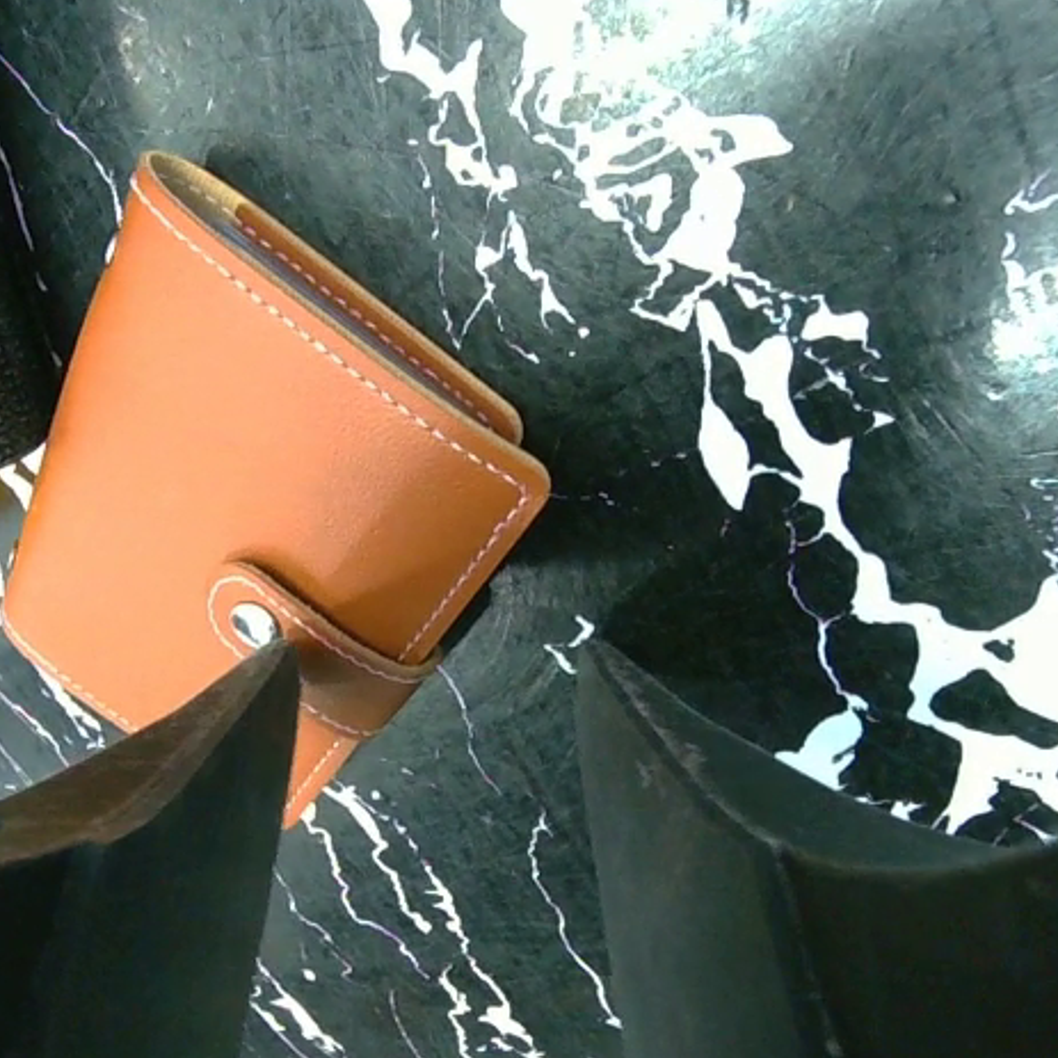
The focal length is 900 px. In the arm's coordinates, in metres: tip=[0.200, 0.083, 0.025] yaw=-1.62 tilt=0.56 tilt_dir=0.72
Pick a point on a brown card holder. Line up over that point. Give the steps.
Brown card holder: pixel (273, 462)
Where the gripper would land: (437, 662)
Gap right in the picture ≈ -0.026 m
Gap up in the picture ≈ 0.034 m
Picture right, in the arm's axes = (cos(yaw), sin(yaw)) = (cos(-1.62), sin(-1.62)) = (-0.049, -0.999)
Picture up, in the arm's axes = (-sin(yaw), cos(yaw)) = (0.999, -0.049)
Move = gap right * picture right + gap up * picture up = -0.026 * (-0.049, -0.999) + 0.034 * (0.999, -0.049) = (0.035, 0.024) m
Target = tip + move = (0.200, 0.083) + (0.035, 0.024) = (0.235, 0.107) m
Distance to move = sqrt(0.035^2 + 0.024^2) = 0.042 m
Lined up to begin with (within 0.02 m)? 0.042 >= 0.02, so no
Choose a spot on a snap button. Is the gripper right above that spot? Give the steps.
Snap button: pixel (252, 622)
Where the gripper would land: (437, 662)
Gap right in the picture ≈ -0.030 m
Gap up in the picture ≈ 0.006 m
Picture right, in the arm's axes = (cos(yaw), sin(yaw)) = (cos(-1.62), sin(-1.62)) = (-0.049, -0.999)
Picture up, in the arm's axes = (-sin(yaw), cos(yaw)) = (0.999, -0.049)
Move = gap right * picture right + gap up * picture up = -0.030 * (-0.049, -0.999) + 0.006 * (0.999, -0.049) = (0.007, 0.030) m
Target = tip + move = (0.200, 0.083) + (0.007, 0.030) = (0.207, 0.113) m
Distance to move = sqrt(0.007^2 + 0.030^2) = 0.031 m
Lined up (within 0.02 m)? 0.031 >= 0.02, so no
